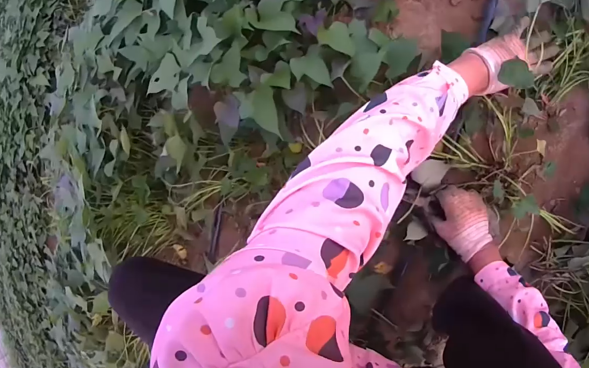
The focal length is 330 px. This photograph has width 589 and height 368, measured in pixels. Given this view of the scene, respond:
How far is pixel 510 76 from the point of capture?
37.3 cm

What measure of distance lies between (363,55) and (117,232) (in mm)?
755

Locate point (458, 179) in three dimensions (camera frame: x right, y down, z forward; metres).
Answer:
(0.293, -0.004, 0.544)

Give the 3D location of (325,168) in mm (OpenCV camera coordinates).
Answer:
(26, -13, 274)

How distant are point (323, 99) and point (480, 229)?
0.376 m

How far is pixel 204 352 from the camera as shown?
0.149m

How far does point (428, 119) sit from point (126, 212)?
77.9 cm

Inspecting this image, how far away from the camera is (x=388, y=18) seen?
0.541 metres

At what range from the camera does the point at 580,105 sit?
443 millimetres

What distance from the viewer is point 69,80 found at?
0.832 m

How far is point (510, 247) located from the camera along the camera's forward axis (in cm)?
53.2

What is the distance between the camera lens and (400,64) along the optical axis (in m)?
0.425

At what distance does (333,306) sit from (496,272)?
14.88 inches

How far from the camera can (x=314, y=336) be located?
178mm

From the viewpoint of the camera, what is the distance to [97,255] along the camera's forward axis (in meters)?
0.728

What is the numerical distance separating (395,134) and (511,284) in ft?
1.080

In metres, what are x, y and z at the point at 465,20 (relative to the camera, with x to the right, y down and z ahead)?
(0.332, -0.314, 0.525)
